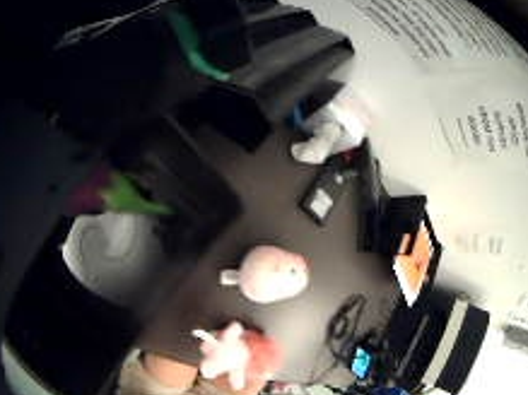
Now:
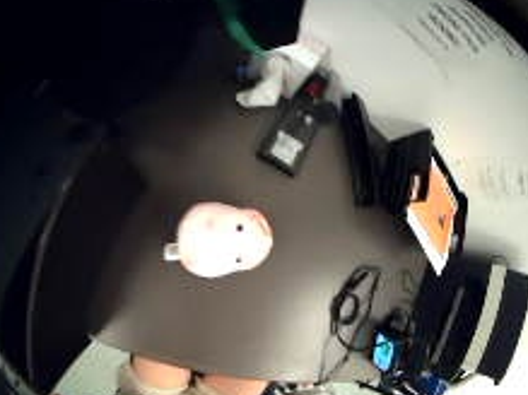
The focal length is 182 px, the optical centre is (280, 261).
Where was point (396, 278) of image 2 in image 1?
[377, 305]
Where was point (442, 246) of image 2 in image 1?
[415, 283]
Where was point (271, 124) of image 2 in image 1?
[311, 178]
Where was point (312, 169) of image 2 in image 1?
[334, 220]
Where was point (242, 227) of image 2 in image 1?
[294, 270]
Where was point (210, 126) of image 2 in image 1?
[267, 172]
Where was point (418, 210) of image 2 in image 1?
[402, 256]
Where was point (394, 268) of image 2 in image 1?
[376, 297]
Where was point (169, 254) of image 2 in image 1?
[227, 279]
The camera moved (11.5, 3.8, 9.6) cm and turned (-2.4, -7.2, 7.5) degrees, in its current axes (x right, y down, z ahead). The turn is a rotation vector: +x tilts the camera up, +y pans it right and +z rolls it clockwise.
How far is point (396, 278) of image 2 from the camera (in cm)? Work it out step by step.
Match in image 1: (377, 305)
Lens distortion: too large to triangulate
Depth ≈ 51.1 cm
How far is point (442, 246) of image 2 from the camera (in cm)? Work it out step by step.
Match in image 1: (415, 283)
Lens distortion: too large to triangulate
Depth ≈ 42.8 cm
